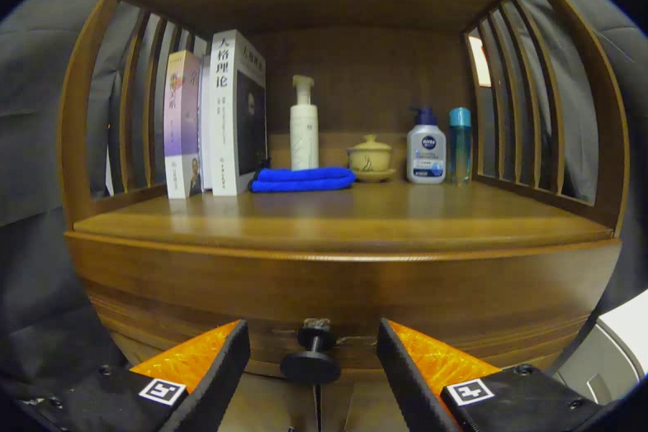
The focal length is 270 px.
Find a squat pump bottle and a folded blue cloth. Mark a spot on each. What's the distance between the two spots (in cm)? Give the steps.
Squat pump bottle: pixel (426, 149), depth: about 38.2 cm
Folded blue cloth: pixel (302, 176), depth: about 34.7 cm
Offset across the image: about 19.5 cm
Depth offset = 38.2 - 34.7 = 3.5 cm
Distance = sqrt(offset across the image^2 + depth offset^2) = sqrt(19.5^2 + 3.5^2) = 19.8 cm
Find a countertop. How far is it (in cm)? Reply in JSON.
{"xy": [329, 220], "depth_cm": 20.5}
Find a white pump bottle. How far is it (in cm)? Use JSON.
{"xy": [304, 126], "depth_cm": 38.5}
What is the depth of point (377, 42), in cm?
41.4
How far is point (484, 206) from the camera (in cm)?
24.0
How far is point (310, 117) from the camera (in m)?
0.385
